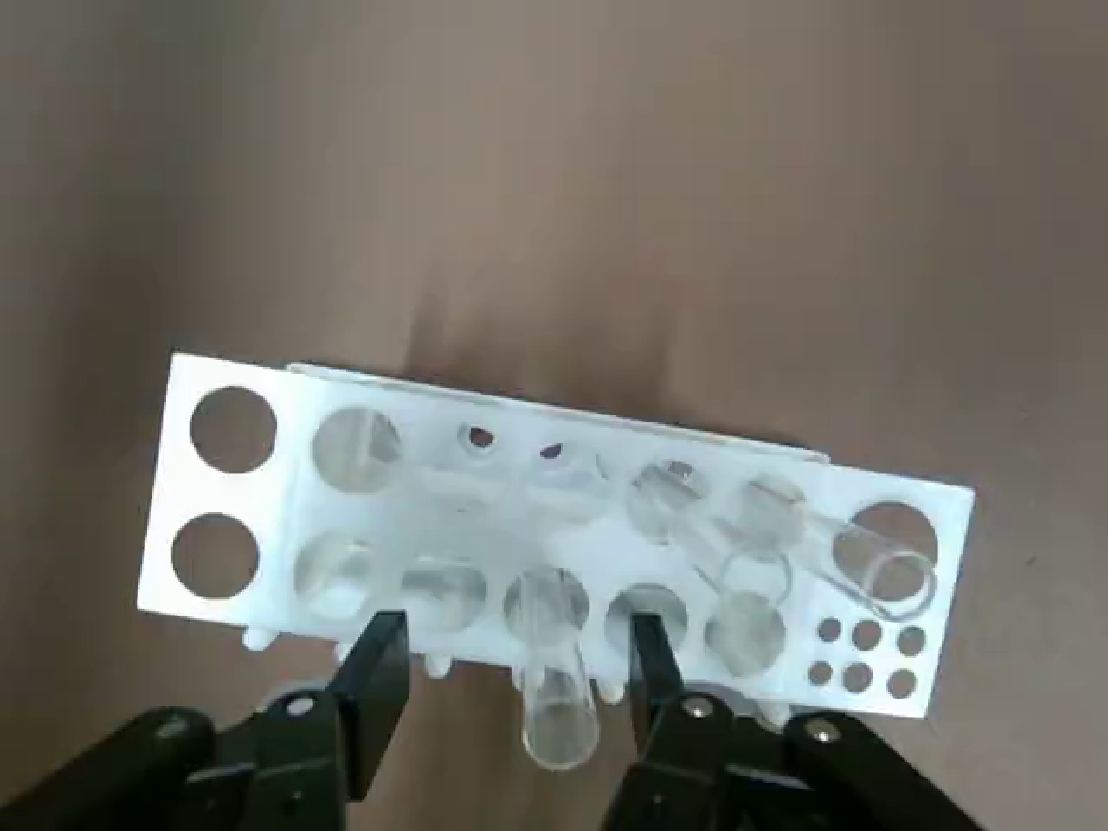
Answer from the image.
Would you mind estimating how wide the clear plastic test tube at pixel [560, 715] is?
approx. 0.6 inches
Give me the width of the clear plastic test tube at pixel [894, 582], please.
approx. 0.7 inches
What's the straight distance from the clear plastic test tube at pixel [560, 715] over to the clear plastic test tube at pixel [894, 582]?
approx. 4.3 inches
